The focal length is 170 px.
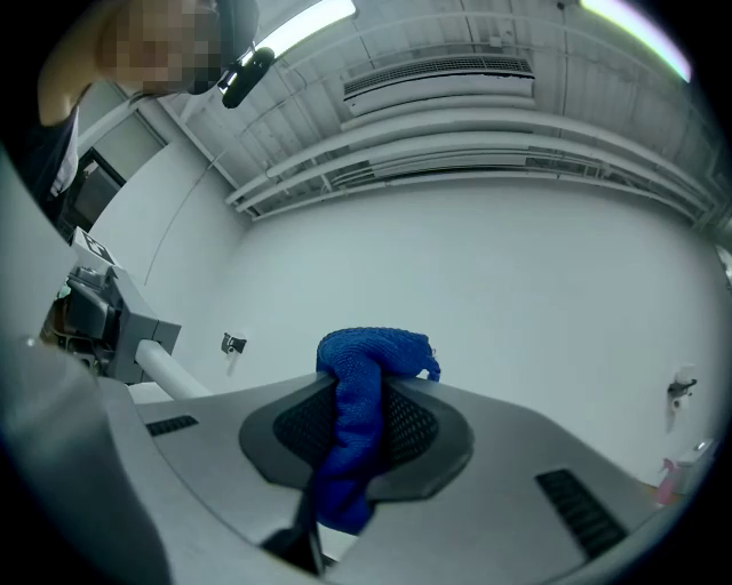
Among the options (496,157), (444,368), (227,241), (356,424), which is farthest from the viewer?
(227,241)

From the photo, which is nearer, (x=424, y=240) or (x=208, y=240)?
(x=424, y=240)

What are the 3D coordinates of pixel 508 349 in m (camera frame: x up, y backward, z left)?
(-0.253, -0.565, -0.594)

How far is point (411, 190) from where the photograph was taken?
49.77 inches

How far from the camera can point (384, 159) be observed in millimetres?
1169

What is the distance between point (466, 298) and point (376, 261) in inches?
21.24

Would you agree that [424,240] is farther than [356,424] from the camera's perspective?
Yes

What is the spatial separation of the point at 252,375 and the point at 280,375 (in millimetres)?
262

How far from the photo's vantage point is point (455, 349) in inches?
25.71

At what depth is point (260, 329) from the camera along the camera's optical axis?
43.16 inches

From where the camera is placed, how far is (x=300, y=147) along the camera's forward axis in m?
1.402

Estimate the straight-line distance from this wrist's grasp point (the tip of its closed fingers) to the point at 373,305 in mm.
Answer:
790

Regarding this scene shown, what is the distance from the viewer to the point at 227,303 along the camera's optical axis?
4.687ft

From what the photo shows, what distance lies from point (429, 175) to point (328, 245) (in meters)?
0.930

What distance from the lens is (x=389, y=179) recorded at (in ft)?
4.180

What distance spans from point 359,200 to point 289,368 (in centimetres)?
140.4

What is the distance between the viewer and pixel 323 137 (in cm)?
131.5

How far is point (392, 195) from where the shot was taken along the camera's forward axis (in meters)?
1.304

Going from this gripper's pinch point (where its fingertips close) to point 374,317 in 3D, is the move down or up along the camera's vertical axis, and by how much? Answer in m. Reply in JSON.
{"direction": "down", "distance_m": 0.095}

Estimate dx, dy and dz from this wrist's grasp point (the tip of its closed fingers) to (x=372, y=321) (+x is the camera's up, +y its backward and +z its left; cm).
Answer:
(-11.7, -74.4, -4.8)

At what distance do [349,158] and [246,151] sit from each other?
1366mm

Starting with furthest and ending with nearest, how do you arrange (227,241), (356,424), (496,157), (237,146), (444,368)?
(227,241) > (237,146) > (496,157) > (444,368) > (356,424)

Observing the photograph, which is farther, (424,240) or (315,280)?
(315,280)

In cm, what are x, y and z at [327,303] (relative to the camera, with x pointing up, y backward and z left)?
(-9.2, -100.3, 21.5)

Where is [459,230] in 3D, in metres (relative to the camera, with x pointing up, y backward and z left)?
(0.346, -0.928, -0.570)

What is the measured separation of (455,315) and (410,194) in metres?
1.011

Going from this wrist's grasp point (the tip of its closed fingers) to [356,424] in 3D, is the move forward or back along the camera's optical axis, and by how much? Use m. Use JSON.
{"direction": "back", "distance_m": 0.029}
